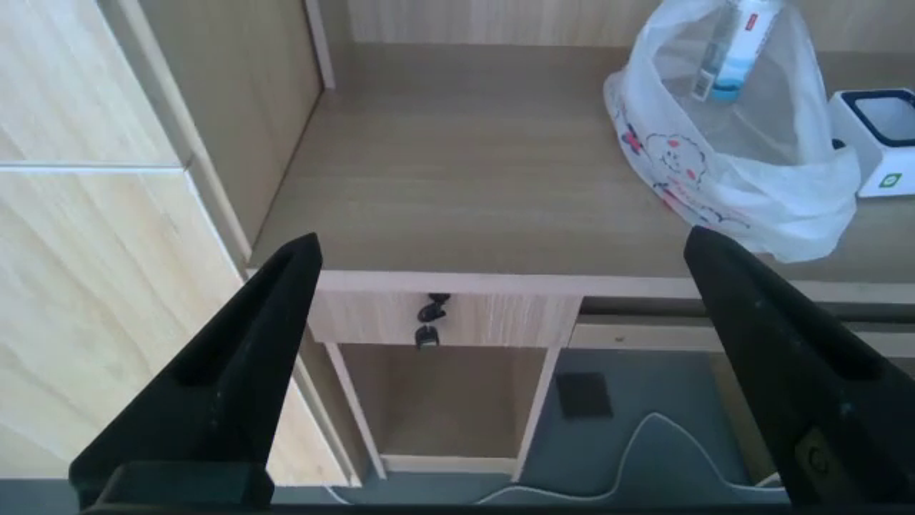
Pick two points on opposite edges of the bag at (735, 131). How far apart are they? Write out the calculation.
Physical span ≈ 20.6 cm
Edge pixels: (635, 170), (826, 97)
Apparent span = √((826 − 635)² + (170 − 97)²) = 204 px
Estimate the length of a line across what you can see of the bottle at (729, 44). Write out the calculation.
Physical span ≈ 5.2 cm
Edge pixels: (713, 36), (756, 58)
Apparent span = √((756 − 713)² + (58 − 36)²) = 48 px
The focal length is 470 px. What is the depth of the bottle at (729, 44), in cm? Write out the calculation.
Depth = focal length × physical span / apparent span = 470 × 5.2 / 48 = 50.9 cm
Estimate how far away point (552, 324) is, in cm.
51.5
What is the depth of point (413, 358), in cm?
103.0
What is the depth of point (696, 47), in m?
0.581
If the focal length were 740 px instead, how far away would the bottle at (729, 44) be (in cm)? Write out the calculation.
Depth = focal length × physical span / apparent span = 740 × 5.2 / 48 = 80.2 cm
